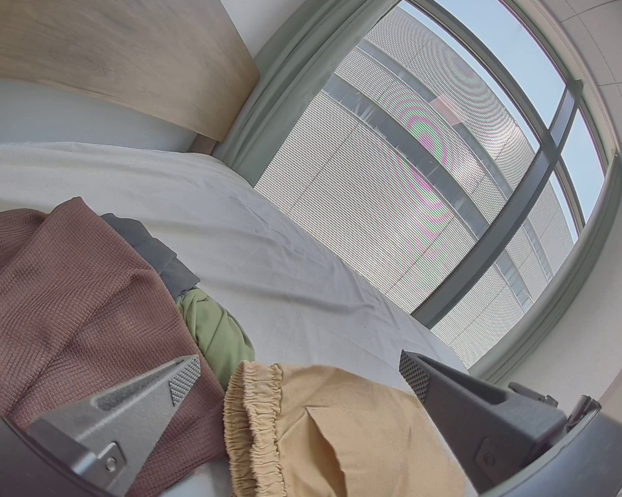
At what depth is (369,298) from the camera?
84.2cm

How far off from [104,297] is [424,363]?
0.193m

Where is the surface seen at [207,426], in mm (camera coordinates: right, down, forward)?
(-67, 120, 107)

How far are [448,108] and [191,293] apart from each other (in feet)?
4.915

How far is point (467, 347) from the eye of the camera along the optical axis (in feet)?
4.397

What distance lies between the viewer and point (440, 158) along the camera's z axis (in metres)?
1.083

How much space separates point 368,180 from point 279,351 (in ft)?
3.407

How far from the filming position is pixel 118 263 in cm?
12.9

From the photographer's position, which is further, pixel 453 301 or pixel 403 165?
pixel 453 301

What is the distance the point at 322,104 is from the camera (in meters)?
0.999

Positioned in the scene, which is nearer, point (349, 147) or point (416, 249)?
point (349, 147)

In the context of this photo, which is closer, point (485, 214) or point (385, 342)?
point (385, 342)

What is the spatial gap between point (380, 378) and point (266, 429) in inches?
14.40

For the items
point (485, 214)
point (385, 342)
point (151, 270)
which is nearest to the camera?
point (151, 270)

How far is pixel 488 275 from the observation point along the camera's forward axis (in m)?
1.198

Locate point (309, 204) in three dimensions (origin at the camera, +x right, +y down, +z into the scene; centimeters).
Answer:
(-0.6, -23.8, 114.9)

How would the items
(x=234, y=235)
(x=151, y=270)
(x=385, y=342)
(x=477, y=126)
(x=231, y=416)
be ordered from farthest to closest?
(x=477, y=126) > (x=385, y=342) > (x=234, y=235) > (x=151, y=270) > (x=231, y=416)

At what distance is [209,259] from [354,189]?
95.2cm

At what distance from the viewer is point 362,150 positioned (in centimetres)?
106.9

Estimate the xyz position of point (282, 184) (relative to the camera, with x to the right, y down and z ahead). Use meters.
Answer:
(-0.151, -0.342, 1.112)

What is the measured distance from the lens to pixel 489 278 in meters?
1.203

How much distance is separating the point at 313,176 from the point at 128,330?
3.586ft

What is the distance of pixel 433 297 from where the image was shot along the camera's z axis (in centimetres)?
133.5
